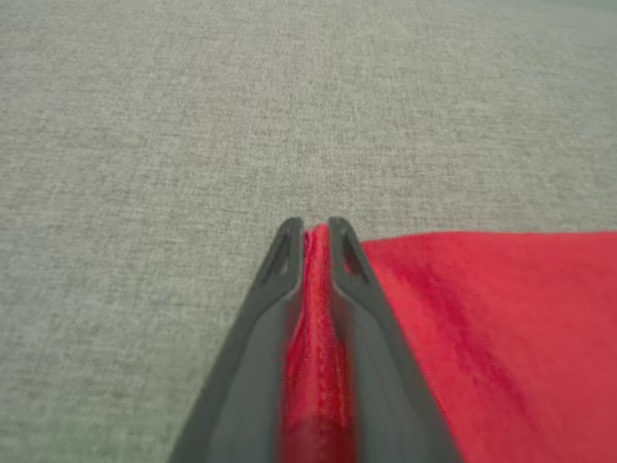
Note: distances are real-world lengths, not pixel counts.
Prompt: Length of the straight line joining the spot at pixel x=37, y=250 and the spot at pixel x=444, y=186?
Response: 11.3 centimetres

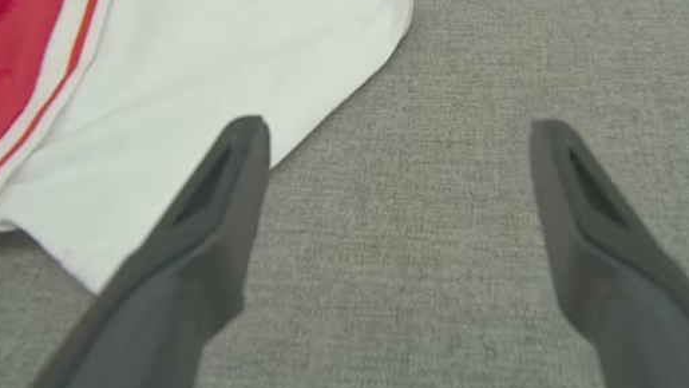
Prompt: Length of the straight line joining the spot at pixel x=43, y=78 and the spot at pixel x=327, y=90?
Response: 9.0 centimetres

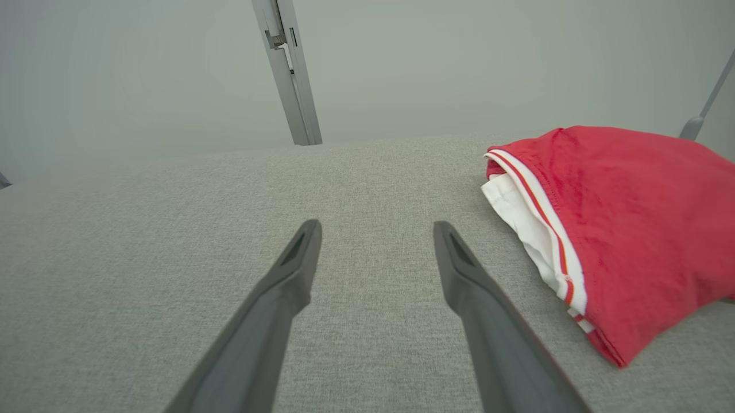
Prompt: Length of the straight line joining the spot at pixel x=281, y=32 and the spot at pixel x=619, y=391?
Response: 71.2 centimetres

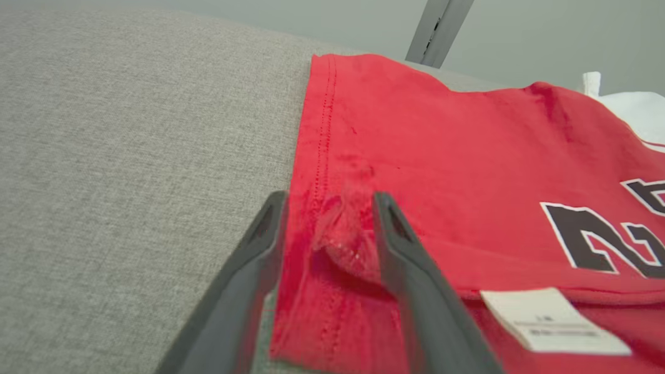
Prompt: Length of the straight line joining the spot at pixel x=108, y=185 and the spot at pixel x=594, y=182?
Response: 27.3 centimetres

